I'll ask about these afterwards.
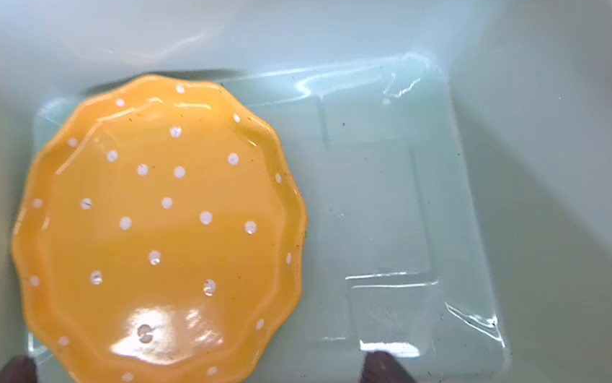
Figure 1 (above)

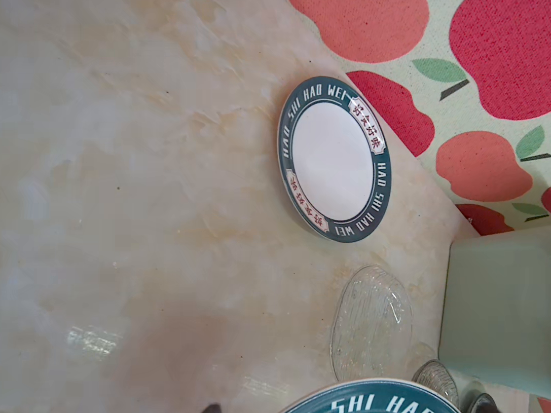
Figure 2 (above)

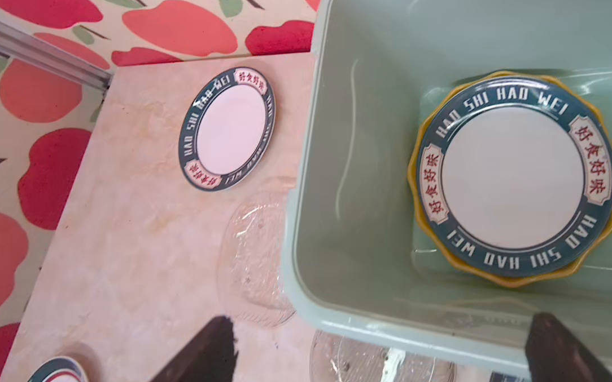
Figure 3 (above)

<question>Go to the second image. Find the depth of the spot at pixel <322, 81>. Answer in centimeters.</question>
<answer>39.4 centimeters.</answer>
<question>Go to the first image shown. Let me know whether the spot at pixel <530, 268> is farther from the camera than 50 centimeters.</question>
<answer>Nope.</answer>
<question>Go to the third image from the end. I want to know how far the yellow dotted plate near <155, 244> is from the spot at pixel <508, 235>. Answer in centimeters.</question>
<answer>21.2 centimeters.</answer>
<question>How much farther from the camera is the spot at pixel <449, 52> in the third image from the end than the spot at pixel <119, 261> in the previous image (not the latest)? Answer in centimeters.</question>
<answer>6.1 centimeters.</answer>
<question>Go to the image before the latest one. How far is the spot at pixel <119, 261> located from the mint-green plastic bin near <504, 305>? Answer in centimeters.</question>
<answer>46.5 centimeters.</answer>
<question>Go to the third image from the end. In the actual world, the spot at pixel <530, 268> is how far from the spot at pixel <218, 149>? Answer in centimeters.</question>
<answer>18.8 centimeters.</answer>
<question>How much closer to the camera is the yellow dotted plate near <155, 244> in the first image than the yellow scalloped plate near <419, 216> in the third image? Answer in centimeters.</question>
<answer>6.1 centimeters.</answer>
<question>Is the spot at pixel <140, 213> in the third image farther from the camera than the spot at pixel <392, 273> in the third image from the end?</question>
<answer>Yep.</answer>
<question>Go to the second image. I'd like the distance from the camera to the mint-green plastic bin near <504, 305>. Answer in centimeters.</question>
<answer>42.1 centimeters.</answer>
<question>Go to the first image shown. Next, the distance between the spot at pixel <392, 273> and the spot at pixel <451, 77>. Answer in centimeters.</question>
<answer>13.0 centimeters.</answer>
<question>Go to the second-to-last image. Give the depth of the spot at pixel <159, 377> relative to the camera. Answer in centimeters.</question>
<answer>27.9 centimeters.</answer>
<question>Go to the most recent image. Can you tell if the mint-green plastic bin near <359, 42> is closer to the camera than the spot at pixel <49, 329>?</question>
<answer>Yep.</answer>
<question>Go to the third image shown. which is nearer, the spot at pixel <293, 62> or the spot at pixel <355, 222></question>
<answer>The spot at pixel <355, 222>.</answer>
